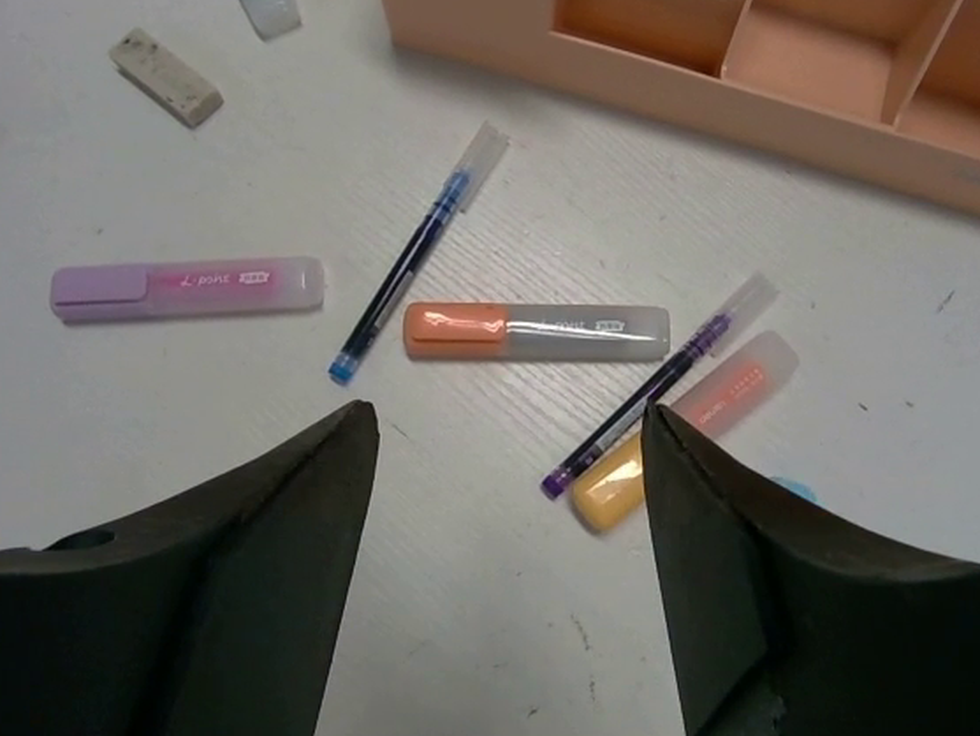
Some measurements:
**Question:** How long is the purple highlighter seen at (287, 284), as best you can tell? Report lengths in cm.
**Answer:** About 11.8 cm

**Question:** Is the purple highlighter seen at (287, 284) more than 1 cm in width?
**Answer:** Yes

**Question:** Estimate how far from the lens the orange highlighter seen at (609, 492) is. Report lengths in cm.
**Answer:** About 28.4 cm

